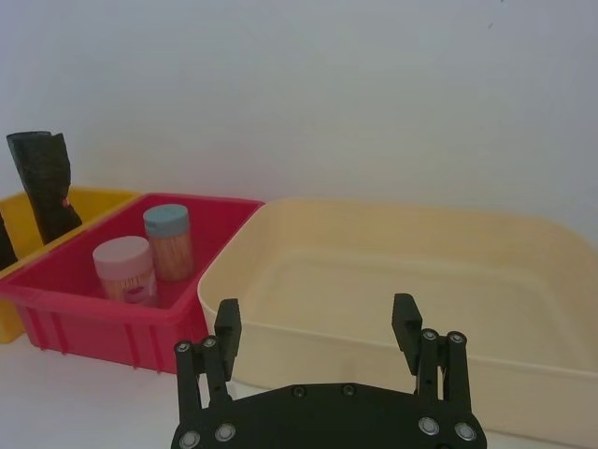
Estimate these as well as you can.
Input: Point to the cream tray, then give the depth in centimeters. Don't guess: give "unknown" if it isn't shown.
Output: (485, 282), 43 cm
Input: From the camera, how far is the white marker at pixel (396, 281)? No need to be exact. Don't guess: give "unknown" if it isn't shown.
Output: unknown
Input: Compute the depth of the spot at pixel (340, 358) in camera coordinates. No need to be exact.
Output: 24 cm.
